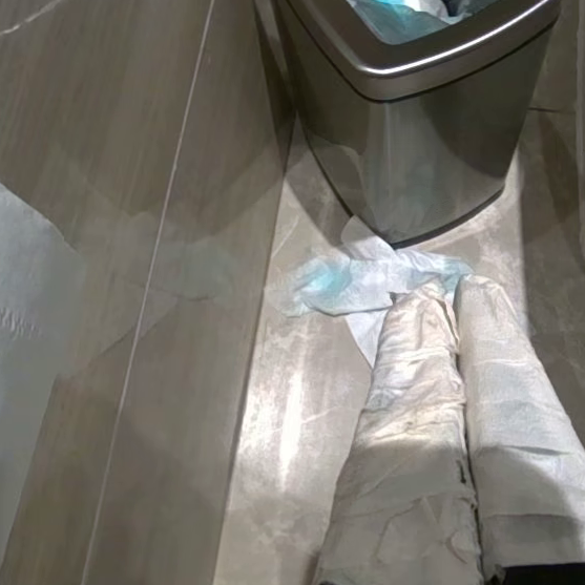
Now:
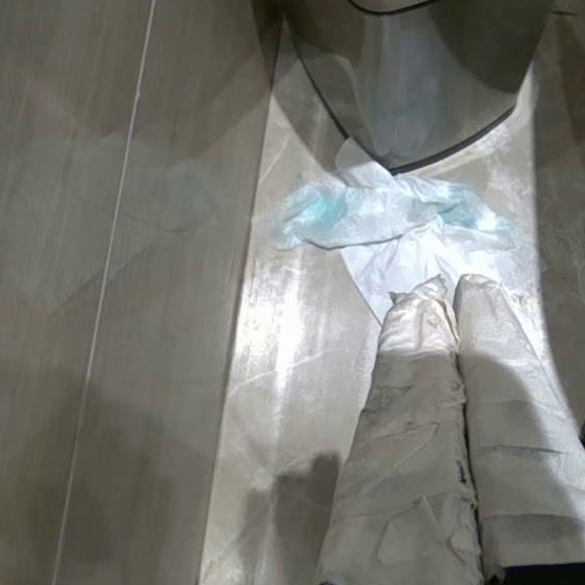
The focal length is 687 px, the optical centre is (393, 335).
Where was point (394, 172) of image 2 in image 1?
[394, 246]
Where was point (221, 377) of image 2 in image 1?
[232, 435]
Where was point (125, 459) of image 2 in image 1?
[148, 491]
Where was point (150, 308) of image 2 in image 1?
[175, 354]
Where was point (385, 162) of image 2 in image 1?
[387, 237]
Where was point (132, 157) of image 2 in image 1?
[168, 219]
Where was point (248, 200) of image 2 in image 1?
[260, 271]
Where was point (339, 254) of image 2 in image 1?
[344, 321]
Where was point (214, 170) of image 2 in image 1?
[233, 241]
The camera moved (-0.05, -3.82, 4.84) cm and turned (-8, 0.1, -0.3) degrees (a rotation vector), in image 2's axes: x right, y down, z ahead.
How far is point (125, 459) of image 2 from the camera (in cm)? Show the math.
Same point in image 1: (148, 491)
Lens distortion: small
Without the rotation = (148, 491) rotated by (8, -0.1, 0.3) degrees = (151, 391)
Parallax in y = 391 - 459 = -68 px
Pixels from centre = 391 - 335 = 56 px
Depth = (focal length * move down - pixels from centre * move ahead) / parallax = (687 * (-3.82) - 56 * 4.84) / (-68) = (-2624.34 - 271.04) / (-68) = -2895.38 / (-68) = 42.6 cm
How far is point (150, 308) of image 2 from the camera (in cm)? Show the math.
Same point in image 1: (175, 354)
Lens distortion: small
Without the rotation = (175, 354) rotated by (8, -0.1, 0.3) degrees = (173, 257)
Parallax in y = 257 - 308 = -51 px
Pixels from centre = 257 - 335 = -78 px
Depth = (focal length * move down - pixels from centre * move ahead) / parallax = (687 * (-3.82) - (-78) * 4.84) / (-51) = (-2624.34 - (-377.52)) / (-51) = -2246.82 / (-51) = 44.1 cm
